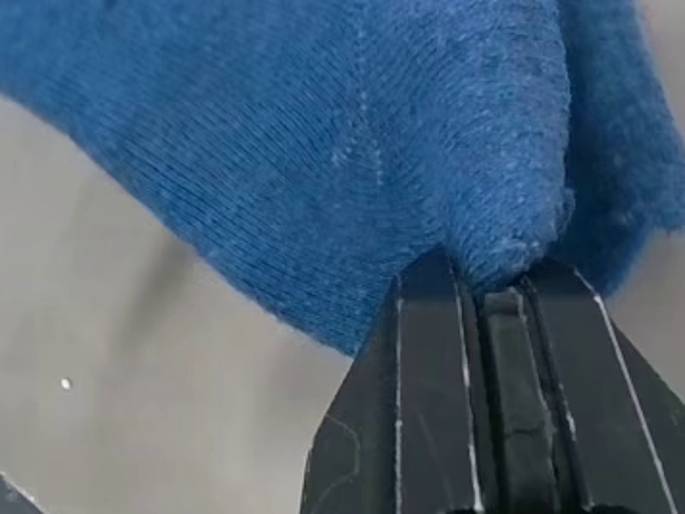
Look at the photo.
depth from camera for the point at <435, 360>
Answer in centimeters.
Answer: Approx. 6.8 centimeters.
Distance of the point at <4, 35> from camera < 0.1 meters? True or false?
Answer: False.
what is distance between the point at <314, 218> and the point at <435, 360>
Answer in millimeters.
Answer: Approx. 47 millimeters.
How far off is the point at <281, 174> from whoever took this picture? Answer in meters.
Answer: Approx. 0.115 meters.
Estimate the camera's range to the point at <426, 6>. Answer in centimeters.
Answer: Approx. 10.1 centimeters.
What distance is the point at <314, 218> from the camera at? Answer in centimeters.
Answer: Approx. 11.1 centimeters.
